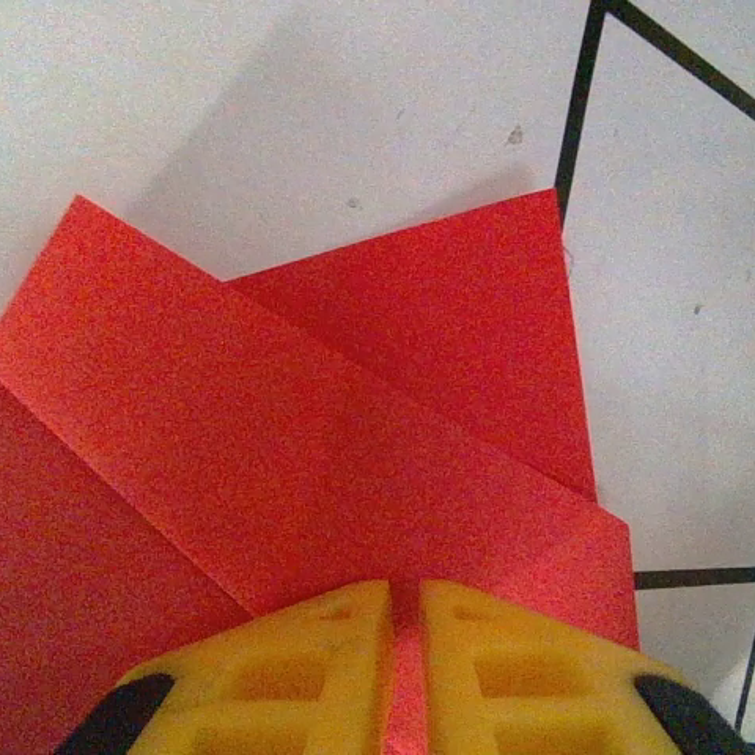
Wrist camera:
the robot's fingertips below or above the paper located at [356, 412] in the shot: Below.
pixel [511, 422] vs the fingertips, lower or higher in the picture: Higher.
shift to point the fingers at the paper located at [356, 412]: 6 mm to the left, then 32 mm up.
